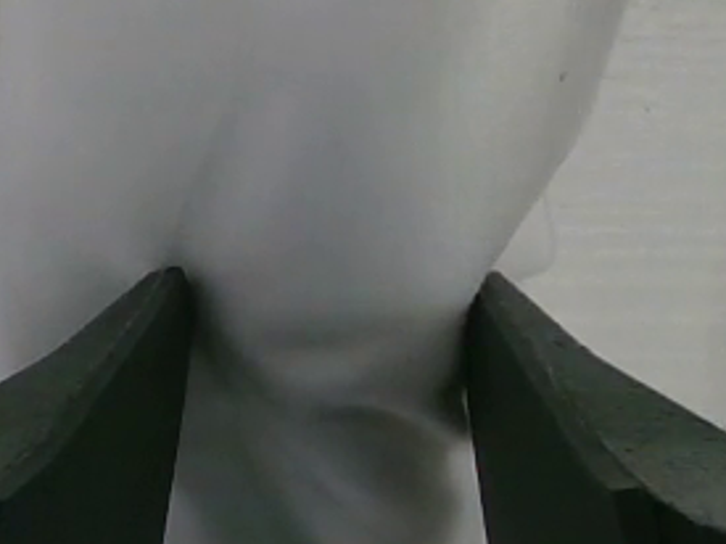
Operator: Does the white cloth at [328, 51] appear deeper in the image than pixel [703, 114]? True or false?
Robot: false
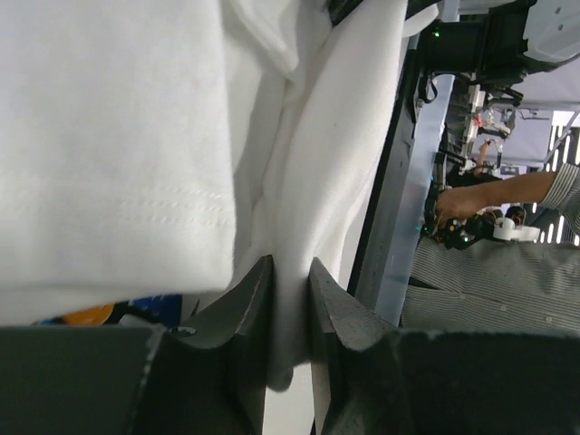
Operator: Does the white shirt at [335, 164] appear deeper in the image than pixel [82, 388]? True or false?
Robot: true
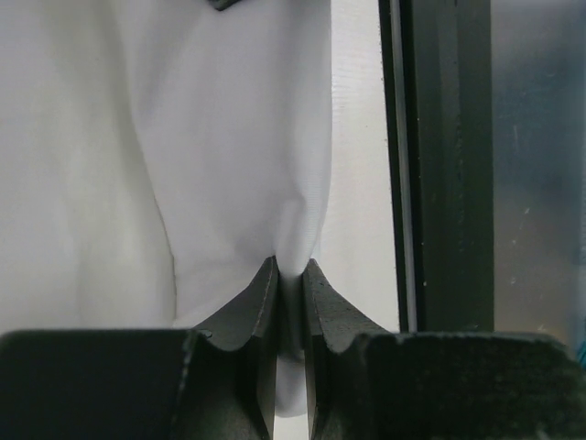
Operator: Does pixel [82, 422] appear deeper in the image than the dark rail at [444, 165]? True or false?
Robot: false
